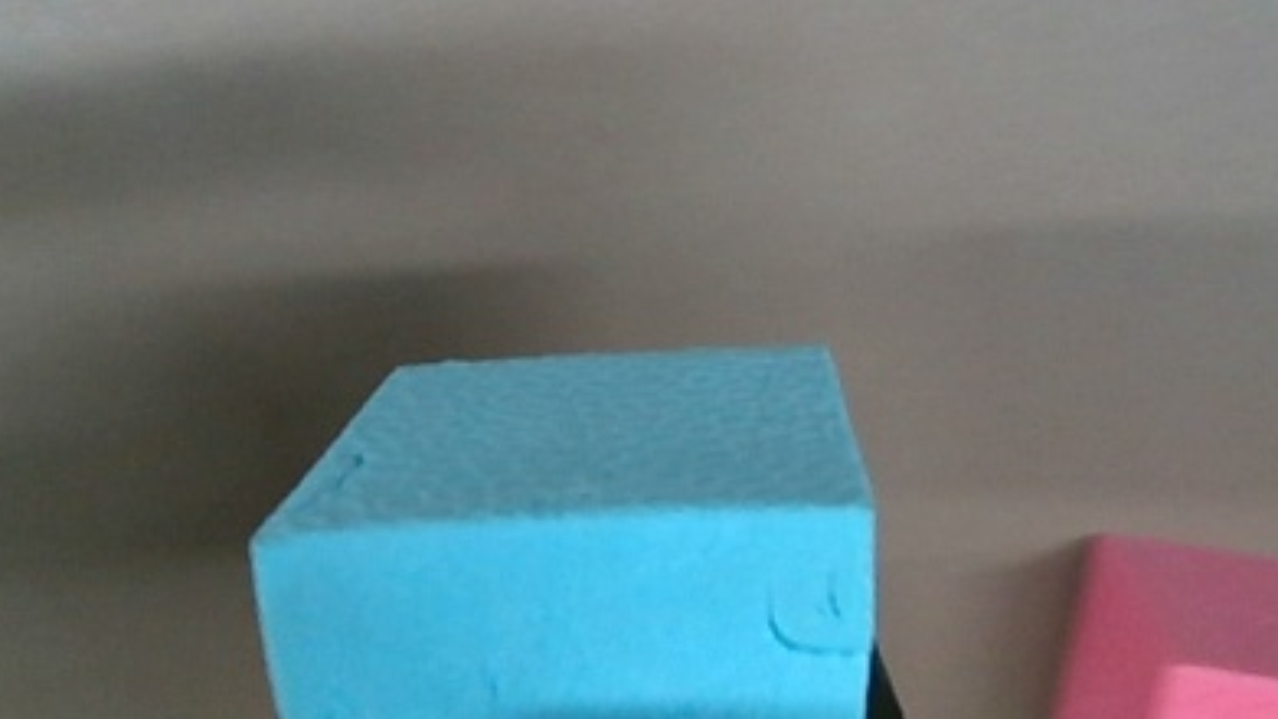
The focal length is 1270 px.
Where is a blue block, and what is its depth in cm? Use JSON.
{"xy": [563, 589], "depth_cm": 11.3}
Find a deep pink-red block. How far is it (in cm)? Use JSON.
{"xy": [1253, 681], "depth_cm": 25.0}
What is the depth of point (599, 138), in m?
0.293
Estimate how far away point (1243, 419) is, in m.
0.296
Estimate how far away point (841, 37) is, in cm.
28.4
